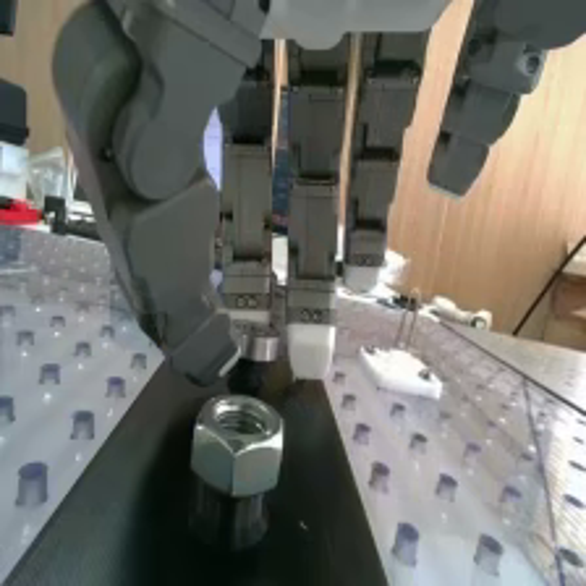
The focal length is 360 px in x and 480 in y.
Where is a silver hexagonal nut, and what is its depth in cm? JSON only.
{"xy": [236, 448], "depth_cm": 6.8}
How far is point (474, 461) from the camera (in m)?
0.14
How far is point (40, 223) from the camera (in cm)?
88.9
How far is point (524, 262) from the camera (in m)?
2.79
